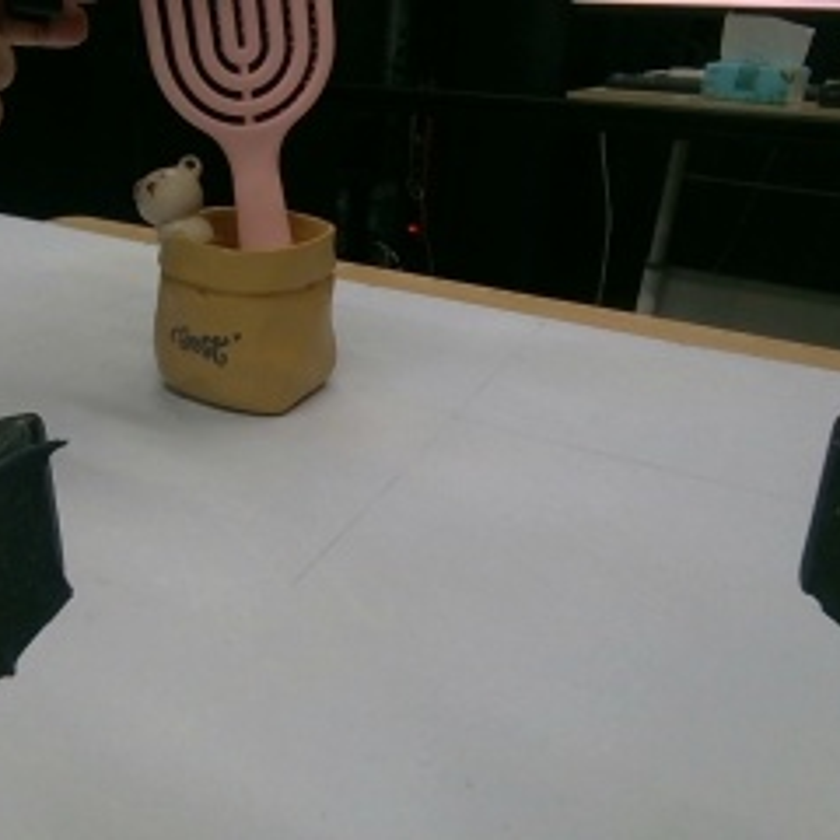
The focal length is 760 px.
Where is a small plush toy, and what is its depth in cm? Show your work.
Position in the image: (169, 190)
Edge pixels: (139, 206), (201, 197)
Size in pixels = √((201 − 139)² + (206 − 197)²) = 63 px
Real size ≈ 2.6 cm
Depth = focal length × real size ÷ size in pixels = 760 × 2.6 ÷ 63 = 31.4 cm
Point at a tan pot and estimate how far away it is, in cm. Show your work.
Position in the image: (246, 337)
Edge pixels: (159, 311), (330, 311)
Size in pixels = 330 − 159 = 171 px
Real size ≈ 7.6 cm
Depth = focal length × real size ÷ size in pixels = 760 × 7.6 ÷ 171 = 33.8 cm
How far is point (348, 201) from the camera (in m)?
1.978
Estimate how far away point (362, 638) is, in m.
0.220
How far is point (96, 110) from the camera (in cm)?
142.8
